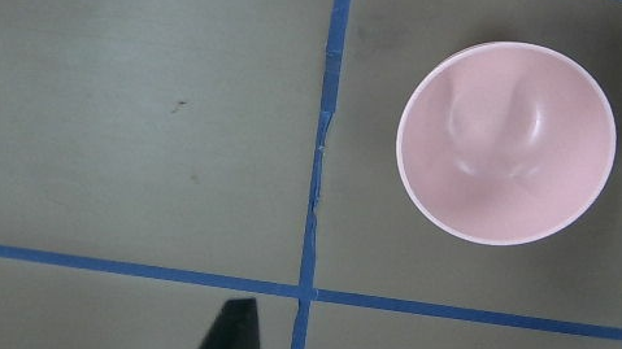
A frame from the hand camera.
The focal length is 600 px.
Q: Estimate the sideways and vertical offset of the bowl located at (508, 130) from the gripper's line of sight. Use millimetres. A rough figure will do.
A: 58 mm right / 11 mm up
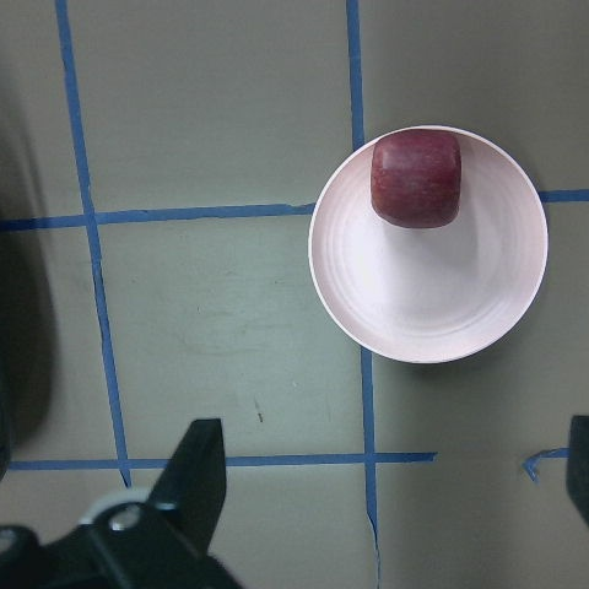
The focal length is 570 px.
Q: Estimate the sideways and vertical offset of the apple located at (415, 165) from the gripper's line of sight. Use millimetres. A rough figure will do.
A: 26 mm right / 75 mm up
